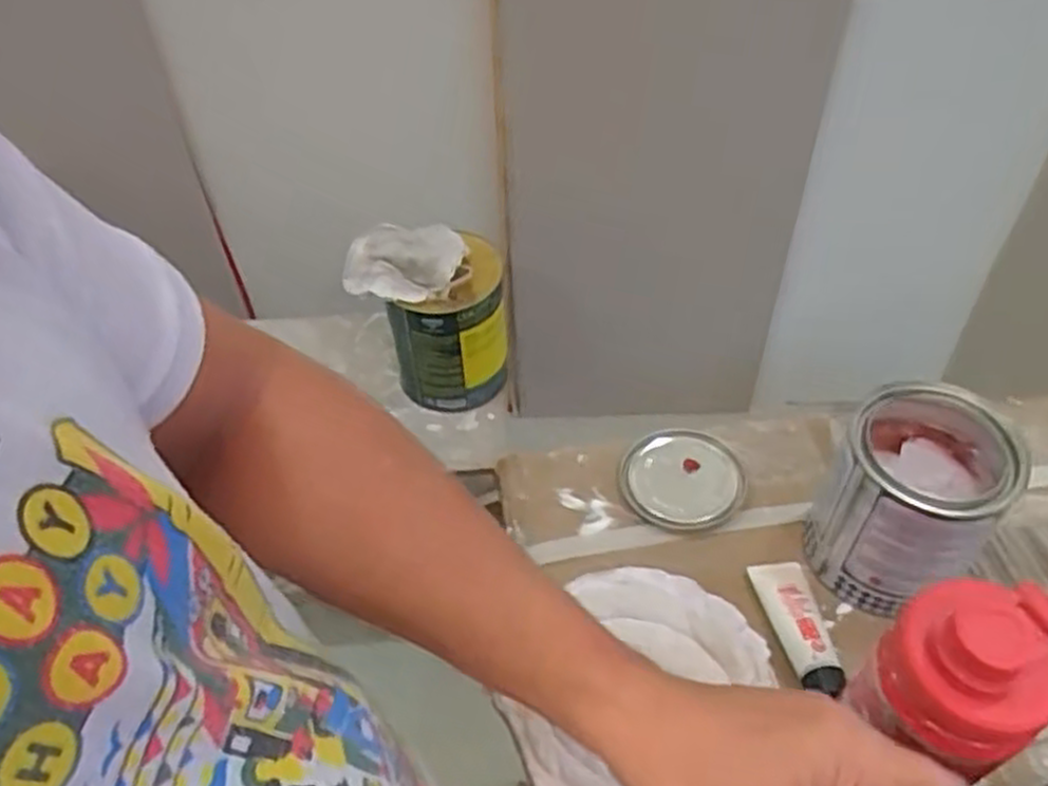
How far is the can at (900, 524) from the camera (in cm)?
56.6
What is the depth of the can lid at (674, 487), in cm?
65.9
